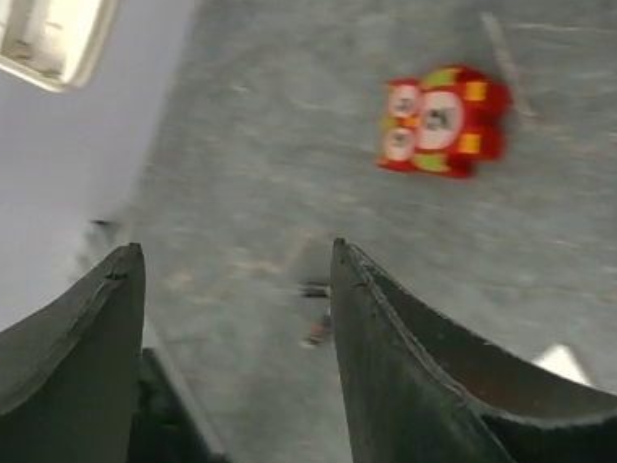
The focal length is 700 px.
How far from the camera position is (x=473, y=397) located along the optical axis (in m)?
0.072

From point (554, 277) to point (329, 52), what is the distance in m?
0.221

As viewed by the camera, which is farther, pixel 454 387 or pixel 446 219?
pixel 446 219

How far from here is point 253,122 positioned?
0.525m

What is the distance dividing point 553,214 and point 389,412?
245 millimetres

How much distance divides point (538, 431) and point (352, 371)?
75mm

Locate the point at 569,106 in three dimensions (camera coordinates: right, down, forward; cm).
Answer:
(11.4, -5.6, 31.5)

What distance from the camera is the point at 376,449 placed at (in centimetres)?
10.2

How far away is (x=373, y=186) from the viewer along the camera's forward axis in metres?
0.411

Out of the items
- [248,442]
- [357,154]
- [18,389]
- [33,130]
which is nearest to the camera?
[18,389]

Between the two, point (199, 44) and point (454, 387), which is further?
point (199, 44)

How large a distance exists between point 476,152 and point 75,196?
536mm

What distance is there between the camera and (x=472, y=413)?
0.065 metres

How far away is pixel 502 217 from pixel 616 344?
0.247 feet

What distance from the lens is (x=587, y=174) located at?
1.003 feet

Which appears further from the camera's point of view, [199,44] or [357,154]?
[199,44]

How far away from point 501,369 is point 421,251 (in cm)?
29.2

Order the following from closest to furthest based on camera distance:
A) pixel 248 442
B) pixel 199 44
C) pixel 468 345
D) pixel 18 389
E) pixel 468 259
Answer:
pixel 18 389
pixel 468 345
pixel 468 259
pixel 248 442
pixel 199 44

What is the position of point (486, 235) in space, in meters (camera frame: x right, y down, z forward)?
(0.084, 0.001, 0.344)

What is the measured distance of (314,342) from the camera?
0.436m

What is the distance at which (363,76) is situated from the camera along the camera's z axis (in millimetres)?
429

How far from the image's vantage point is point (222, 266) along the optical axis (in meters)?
0.538

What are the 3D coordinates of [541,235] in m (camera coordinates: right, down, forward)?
(0.102, 0.001, 0.321)
